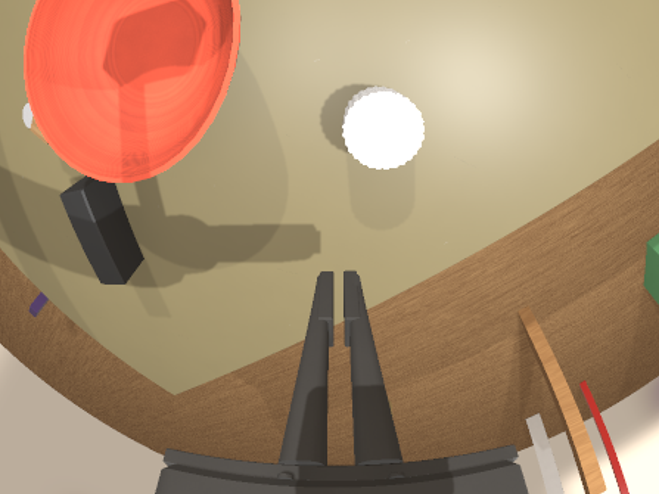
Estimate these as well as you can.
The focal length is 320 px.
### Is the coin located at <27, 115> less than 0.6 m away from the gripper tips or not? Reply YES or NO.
YES

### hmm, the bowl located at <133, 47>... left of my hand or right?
Left, that's it.

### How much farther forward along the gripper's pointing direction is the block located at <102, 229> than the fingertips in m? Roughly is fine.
0.03 m more.

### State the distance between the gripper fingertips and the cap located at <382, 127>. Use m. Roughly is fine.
My estimate: 0.09 m.

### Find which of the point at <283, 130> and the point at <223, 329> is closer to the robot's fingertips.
Closest is the point at <283, 130>.

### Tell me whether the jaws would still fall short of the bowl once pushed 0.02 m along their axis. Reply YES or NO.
YES

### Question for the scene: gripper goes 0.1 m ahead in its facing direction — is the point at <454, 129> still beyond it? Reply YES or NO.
NO

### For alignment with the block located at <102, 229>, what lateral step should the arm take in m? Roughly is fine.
My estimate is 0.17 m left.

